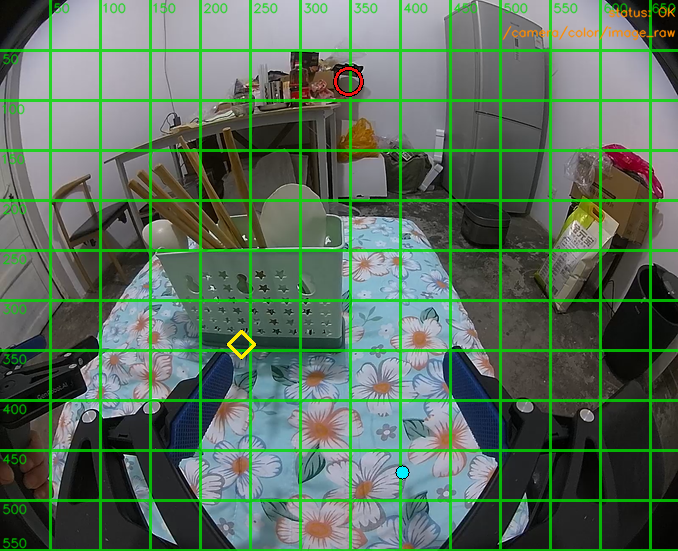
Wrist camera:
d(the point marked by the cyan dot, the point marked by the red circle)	2.311 m
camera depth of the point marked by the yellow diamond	0.291 m
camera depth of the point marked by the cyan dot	0.176 m
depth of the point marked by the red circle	1.659 m
